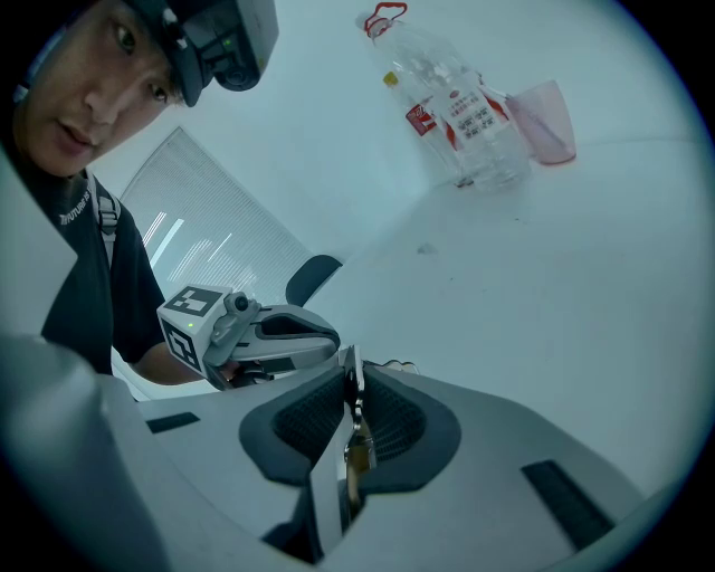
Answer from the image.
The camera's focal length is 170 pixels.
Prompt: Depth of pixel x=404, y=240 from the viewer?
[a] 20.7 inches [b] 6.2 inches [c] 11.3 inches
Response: [c]

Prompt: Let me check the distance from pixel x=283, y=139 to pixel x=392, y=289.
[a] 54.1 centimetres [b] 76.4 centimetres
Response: [b]

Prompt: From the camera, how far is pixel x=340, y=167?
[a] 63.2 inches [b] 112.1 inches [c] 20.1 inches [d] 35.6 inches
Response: [c]

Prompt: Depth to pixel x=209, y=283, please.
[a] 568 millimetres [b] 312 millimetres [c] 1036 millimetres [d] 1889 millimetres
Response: [c]

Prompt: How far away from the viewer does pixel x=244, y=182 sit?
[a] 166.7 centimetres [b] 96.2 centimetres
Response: [b]

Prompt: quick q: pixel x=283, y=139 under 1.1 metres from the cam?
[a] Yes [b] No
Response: [a]

